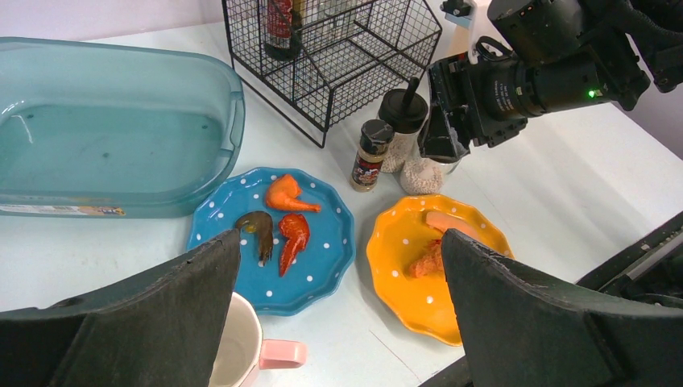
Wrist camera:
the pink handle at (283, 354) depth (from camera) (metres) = 0.28
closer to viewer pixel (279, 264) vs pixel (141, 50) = pixel (279, 264)
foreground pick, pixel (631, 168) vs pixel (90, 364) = pixel (90, 364)
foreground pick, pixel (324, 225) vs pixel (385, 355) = pixel (385, 355)
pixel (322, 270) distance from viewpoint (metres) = 0.41
